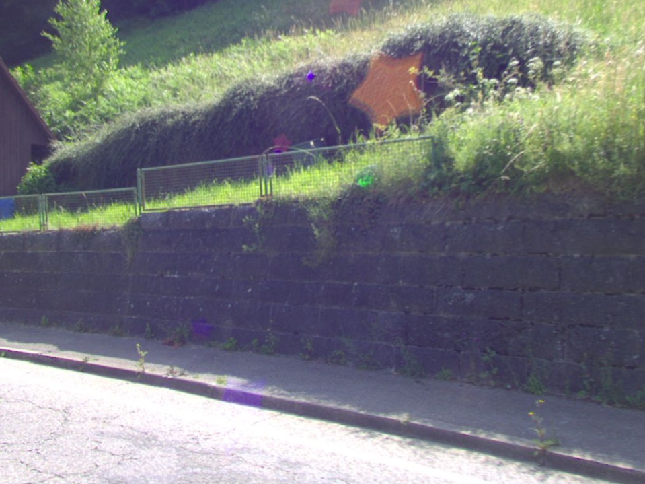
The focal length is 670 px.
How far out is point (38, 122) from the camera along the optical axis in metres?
17.0

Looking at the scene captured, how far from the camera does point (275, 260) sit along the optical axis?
7953mm

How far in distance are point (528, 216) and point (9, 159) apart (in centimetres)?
1419

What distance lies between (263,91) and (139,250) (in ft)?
14.6

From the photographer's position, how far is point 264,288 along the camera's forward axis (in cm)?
794

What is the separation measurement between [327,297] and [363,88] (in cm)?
475

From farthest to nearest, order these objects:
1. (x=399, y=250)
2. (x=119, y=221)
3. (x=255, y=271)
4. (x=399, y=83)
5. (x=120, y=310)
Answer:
(x=399, y=83)
(x=119, y=221)
(x=120, y=310)
(x=255, y=271)
(x=399, y=250)

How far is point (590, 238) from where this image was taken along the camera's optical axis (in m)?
6.05

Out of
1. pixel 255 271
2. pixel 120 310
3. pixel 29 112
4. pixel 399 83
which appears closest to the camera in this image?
pixel 255 271

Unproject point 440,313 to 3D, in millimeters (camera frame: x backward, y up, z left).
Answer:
(-6737, -669, -1116)

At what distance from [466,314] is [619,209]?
1.59m

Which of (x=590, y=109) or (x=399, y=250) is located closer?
(x=590, y=109)

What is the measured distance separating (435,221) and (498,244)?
67 centimetres

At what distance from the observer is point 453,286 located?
22.1 ft

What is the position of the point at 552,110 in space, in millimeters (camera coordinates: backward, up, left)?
(-7286, 1321, -2349)

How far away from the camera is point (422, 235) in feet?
22.8

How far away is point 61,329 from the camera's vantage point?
9.59 m

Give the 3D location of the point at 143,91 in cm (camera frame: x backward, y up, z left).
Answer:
(-2097, 472, 577)

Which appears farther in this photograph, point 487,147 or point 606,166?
point 487,147

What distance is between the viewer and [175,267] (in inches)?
348

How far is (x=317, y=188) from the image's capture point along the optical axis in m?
8.02

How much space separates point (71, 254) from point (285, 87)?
15.8ft

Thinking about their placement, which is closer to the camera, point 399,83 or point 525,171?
point 525,171
